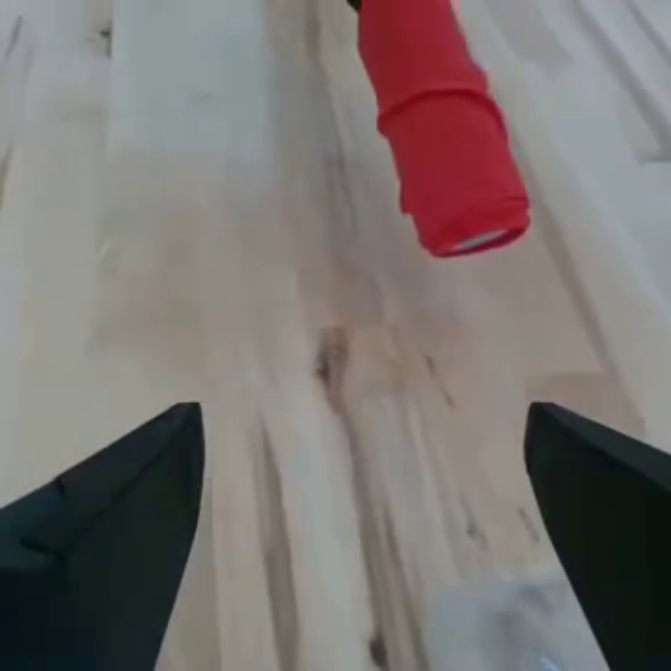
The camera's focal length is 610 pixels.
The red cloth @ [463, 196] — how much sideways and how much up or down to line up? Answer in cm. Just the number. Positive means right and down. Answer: (4.3, -2.4)
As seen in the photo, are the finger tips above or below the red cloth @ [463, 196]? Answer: below
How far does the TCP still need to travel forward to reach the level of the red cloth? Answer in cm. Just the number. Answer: 12.7
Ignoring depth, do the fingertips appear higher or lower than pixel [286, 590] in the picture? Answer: higher
